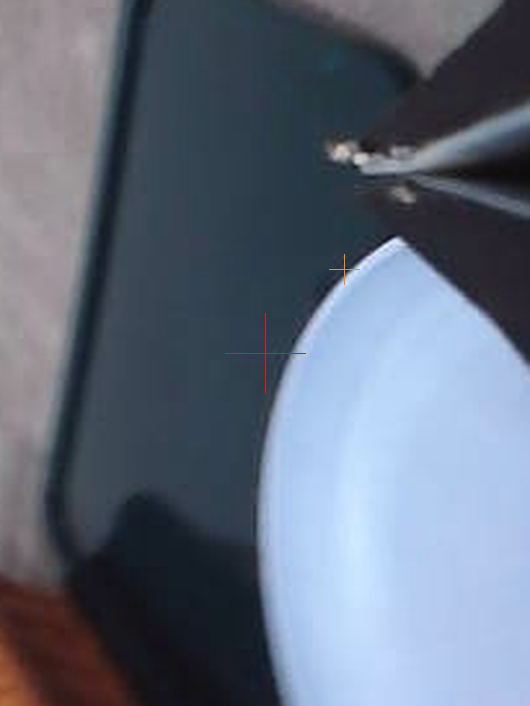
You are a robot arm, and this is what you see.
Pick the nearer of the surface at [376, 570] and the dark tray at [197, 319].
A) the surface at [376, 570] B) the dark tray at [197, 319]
A)
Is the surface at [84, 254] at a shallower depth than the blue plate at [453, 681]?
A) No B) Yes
A)
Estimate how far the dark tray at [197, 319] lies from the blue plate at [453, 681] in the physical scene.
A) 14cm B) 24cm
A)
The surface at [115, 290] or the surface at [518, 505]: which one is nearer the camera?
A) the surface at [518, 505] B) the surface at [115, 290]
A)
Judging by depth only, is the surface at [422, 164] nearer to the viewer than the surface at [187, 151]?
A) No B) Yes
B)
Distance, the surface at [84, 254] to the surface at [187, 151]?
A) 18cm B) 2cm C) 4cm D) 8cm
D)
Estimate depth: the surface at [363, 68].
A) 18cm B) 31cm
B)
